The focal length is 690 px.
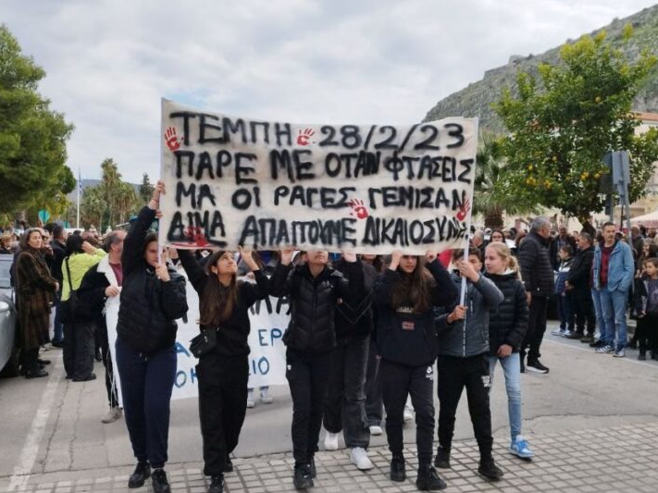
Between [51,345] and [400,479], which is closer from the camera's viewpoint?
[400,479]

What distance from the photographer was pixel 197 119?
4762 millimetres

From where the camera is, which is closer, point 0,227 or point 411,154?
point 411,154

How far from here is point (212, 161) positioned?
483cm

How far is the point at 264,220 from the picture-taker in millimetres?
4895

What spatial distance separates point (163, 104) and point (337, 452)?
123 inches

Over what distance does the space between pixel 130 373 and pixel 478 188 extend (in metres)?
33.1

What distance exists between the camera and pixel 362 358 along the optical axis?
5740 millimetres

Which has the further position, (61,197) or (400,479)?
(61,197)

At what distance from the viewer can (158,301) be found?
4866mm

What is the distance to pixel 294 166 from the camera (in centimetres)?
496

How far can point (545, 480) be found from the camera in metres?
5.09

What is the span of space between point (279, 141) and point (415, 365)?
73.7 inches

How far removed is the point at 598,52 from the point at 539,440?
58.8ft

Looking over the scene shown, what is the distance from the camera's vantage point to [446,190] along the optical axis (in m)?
5.09

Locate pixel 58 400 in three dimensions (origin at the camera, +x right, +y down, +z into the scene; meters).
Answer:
(-3.00, 1.71, 7.61)

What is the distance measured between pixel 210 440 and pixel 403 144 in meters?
2.54

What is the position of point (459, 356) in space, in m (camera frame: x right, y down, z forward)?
(0.97, 0.82, 5.12)

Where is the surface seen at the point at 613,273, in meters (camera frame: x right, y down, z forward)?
(4.37, 0.41, 10.56)

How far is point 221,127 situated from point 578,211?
724 inches

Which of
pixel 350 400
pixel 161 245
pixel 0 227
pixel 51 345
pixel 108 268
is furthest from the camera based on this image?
pixel 0 227

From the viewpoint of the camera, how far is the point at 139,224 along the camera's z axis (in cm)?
483

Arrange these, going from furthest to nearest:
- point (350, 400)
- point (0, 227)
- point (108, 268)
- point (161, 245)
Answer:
point (0, 227) > point (108, 268) > point (350, 400) > point (161, 245)
